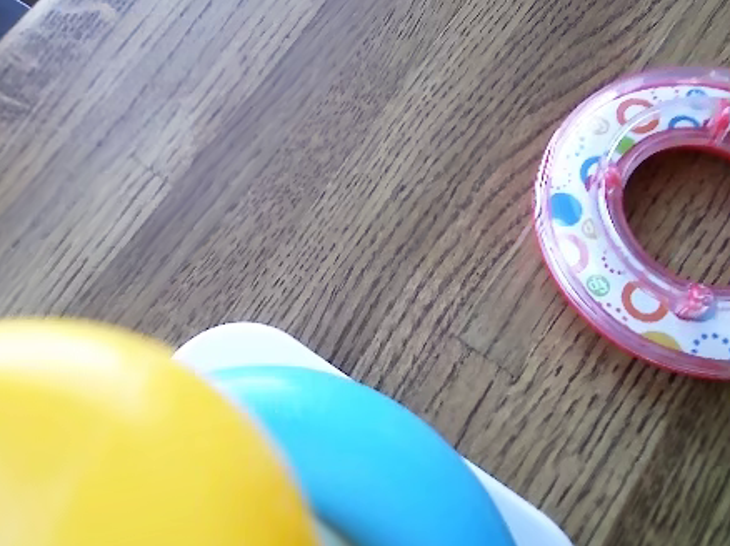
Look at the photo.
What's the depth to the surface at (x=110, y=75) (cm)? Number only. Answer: 27
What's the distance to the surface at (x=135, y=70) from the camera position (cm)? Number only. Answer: 27
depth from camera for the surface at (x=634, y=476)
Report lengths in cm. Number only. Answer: 23
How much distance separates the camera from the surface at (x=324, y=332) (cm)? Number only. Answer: 24
